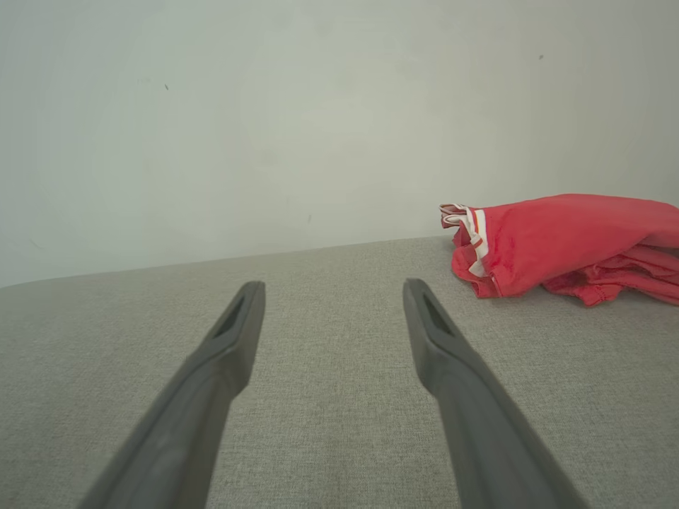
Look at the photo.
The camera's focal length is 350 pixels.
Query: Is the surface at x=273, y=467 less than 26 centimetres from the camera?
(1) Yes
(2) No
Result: 1
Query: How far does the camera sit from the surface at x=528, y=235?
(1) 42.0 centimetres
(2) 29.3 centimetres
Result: 2
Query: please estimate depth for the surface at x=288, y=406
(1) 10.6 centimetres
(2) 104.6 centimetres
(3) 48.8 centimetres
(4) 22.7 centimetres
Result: 4
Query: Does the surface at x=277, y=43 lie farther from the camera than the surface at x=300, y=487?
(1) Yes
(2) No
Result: 1
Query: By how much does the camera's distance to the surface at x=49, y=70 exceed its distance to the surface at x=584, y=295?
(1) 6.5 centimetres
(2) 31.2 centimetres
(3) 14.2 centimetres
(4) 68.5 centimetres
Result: 2
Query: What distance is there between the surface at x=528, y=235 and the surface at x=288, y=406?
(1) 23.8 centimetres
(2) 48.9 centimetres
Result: 1
